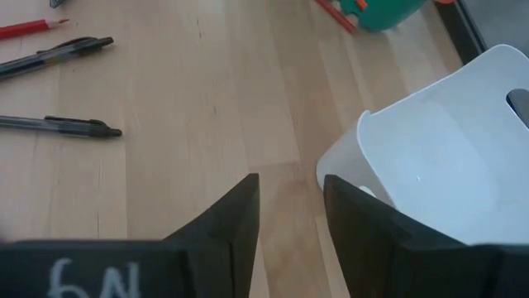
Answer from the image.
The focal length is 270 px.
The white bin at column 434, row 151 — how far ahead of the fingertips along the approach axis? A rough figure will do. Tell me briefly.
Around 16 cm to go.
Is the gap between the fingertips and the red pencil at column 26, row 28 smaller than 60 cm?
Yes
The white bin: left or right of the hand? Answer in a sentence.
The answer is right.
